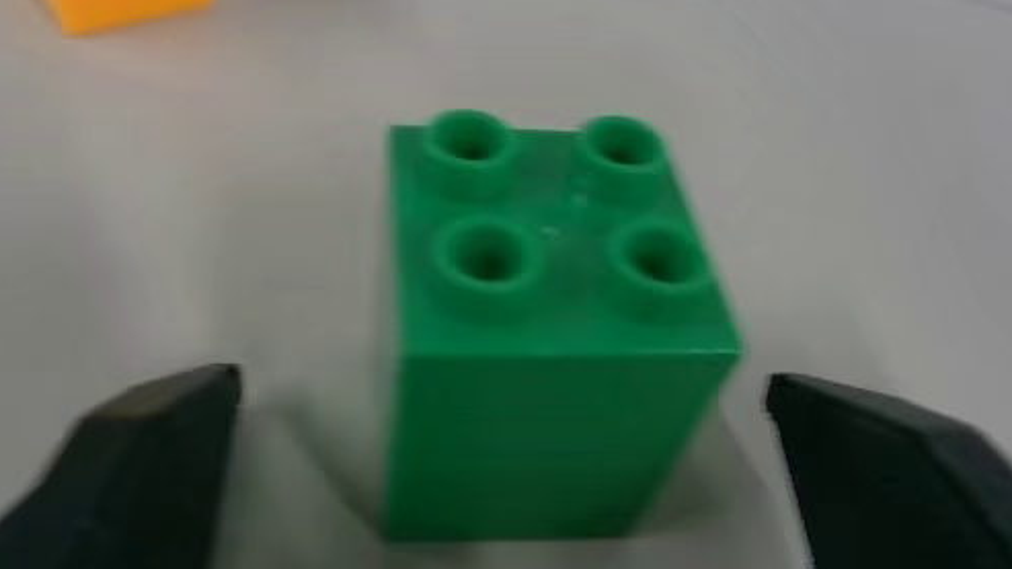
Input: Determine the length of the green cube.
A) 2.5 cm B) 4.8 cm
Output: B
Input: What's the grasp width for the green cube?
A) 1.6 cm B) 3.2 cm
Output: B
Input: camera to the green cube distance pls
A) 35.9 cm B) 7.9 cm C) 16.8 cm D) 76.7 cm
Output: B
